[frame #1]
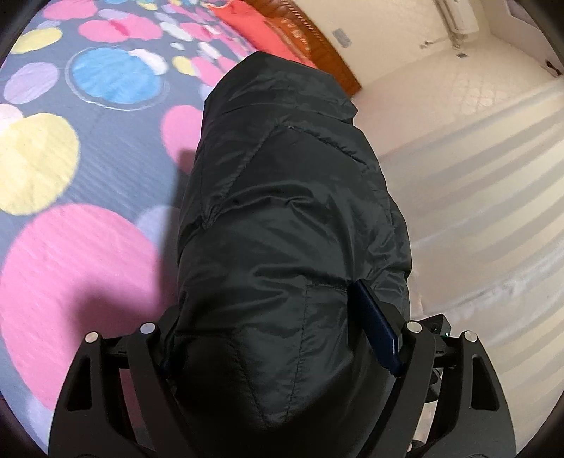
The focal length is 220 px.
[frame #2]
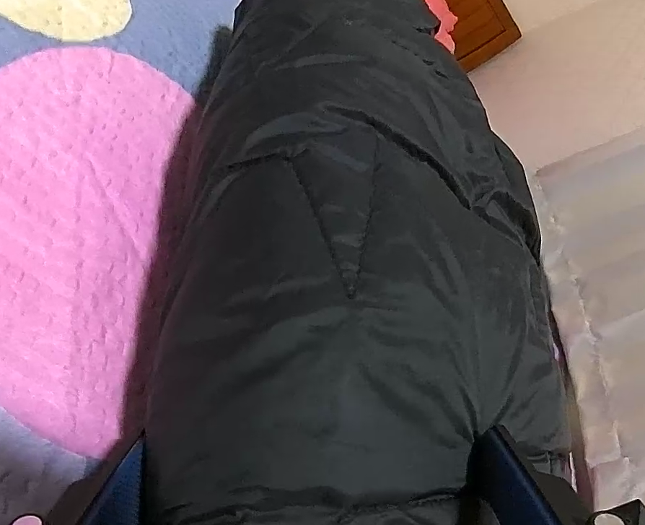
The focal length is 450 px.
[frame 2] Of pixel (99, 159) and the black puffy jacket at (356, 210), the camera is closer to the black puffy jacket at (356, 210).
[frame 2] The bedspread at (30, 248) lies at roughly eleven centimetres from the camera.
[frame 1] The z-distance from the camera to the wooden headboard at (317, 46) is one hundred eighteen centimetres.
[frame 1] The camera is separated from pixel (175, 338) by seven centimetres.
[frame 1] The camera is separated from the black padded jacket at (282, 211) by ten centimetres.
